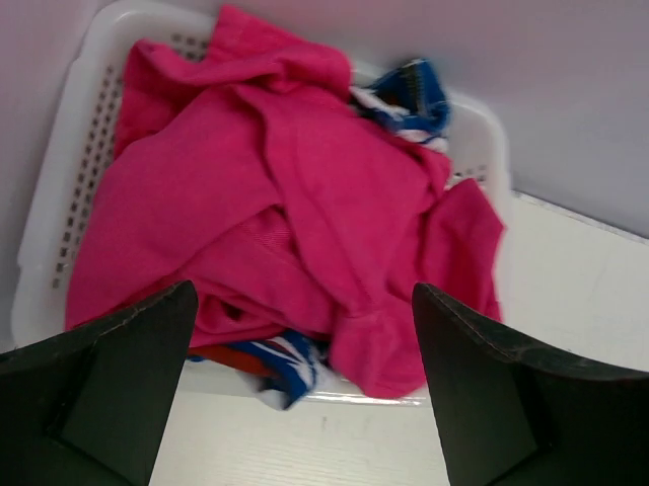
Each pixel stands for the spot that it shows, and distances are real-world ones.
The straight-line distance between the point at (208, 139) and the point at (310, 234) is 9.3 centimeters.
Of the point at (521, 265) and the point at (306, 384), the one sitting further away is the point at (521, 265).
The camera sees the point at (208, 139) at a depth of 26.4 centimeters.
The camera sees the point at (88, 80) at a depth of 26.5 centimeters.
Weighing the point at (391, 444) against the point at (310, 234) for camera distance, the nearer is the point at (310, 234).
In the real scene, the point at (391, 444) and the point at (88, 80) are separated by 40.5 centimeters, point to point.
